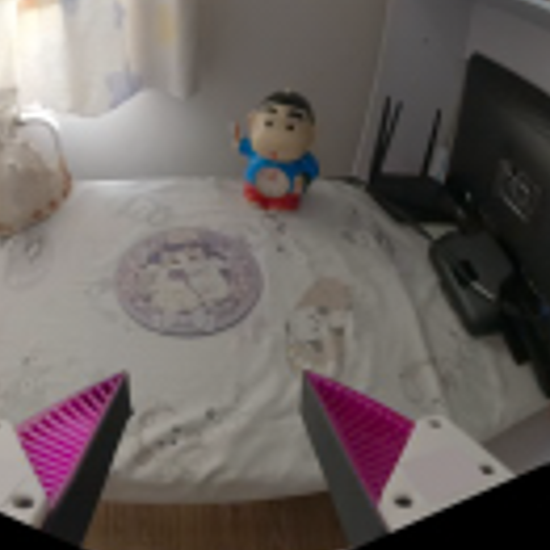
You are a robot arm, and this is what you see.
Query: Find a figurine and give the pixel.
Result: column 279, row 153
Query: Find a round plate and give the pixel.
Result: column 182, row 283
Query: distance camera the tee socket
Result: This image doesn't seem to have a tee socket in it.
